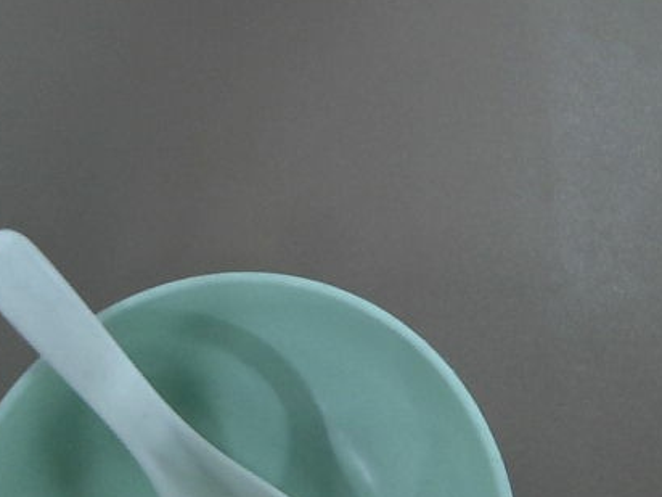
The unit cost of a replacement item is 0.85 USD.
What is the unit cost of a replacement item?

The unit cost of a replacement item is 0.85 USD.

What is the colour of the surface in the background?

Grey

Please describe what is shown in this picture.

The picture shows part of a green bowl with a pale spoon resting in it, on a plain grey surface.

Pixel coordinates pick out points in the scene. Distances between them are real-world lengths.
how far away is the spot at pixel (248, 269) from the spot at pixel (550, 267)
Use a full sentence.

As the crow flies, the spot at pixel (550, 267) to the spot at pixel (248, 269) is 10.5 cm.

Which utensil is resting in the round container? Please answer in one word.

Spoon

